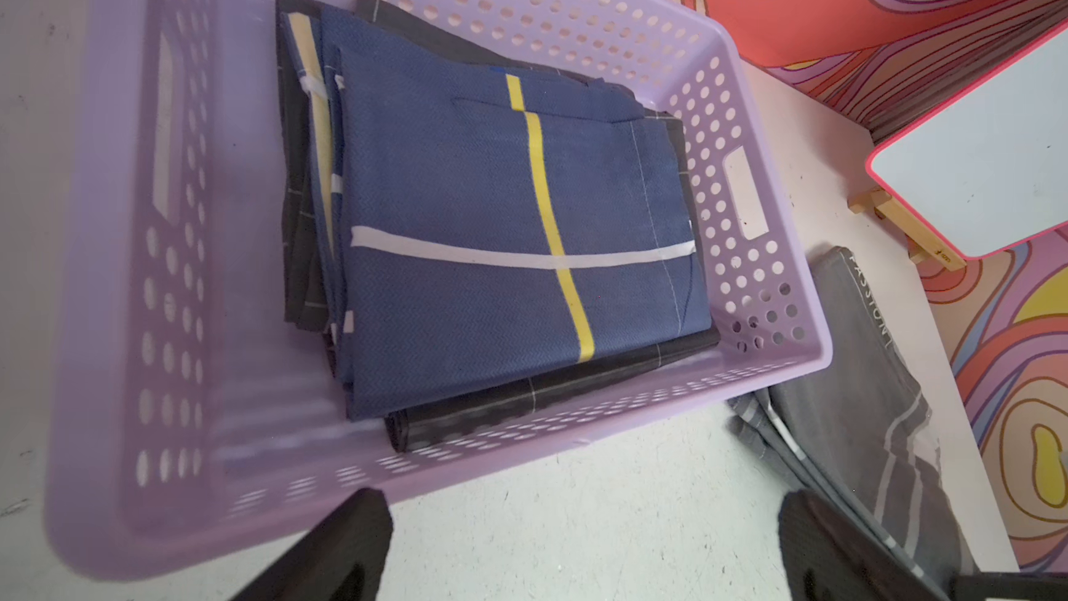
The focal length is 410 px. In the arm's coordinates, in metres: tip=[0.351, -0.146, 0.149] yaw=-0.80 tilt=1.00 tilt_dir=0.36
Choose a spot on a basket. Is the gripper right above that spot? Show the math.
Basket: at (209, 451)
Spot straight below the gripper: (435, 493)
Gap right in the picture ≈ -0.089 m
Gap up in the picture ≈ 0.016 m
Picture right, in the arm's axes = (cos(yaw), sin(yaw)) = (cos(-0.80), sin(-0.80)) = (0.697, -0.717)
Picture up, in the arm's axes = (-sin(yaw), cos(yaw)) = (0.717, 0.697)
Move = gap right × picture right + gap up × picture up = -0.089 × (0.697, -0.717) + 0.016 × (0.717, 0.697) = (-0.051, 0.075) m
Goal = tip + move = (0.351, -0.146) + (-0.051, 0.075) = (0.300, -0.071) m
Distance to move = √((-0.051)² + 0.075²) = 0.091 m
Lined up (within 0.02 m)? 0.091 ≥ 0.02, so no
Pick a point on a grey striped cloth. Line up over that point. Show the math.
Grey striped cloth: at (833, 425)
Spot straight below the gripper: (435, 493)
Gap right in the picture ≈ 0.328 m
Gap up in the picture ≈ 0.044 m
Picture right, in the arm's axes = (cos(yaw), sin(yaw)) = (cos(-0.80), sin(-0.80)) = (0.697, -0.717)
Picture up, in the arm's axes = (-sin(yaw), cos(yaw)) = (0.717, 0.697)
Move = gap right × picture right + gap up × picture up = 0.328 × (0.697, -0.717) + 0.044 × (0.717, 0.697) = (0.260, -0.205) m
Goal = tip + move = (0.351, -0.146) + (0.260, -0.205) = (0.611, -0.351) m
Distance to move = √(0.260² + (-0.205)²) = 0.331 m
Lined up to begin with (within 0.02 m)? 0.331 ≥ 0.02, so no
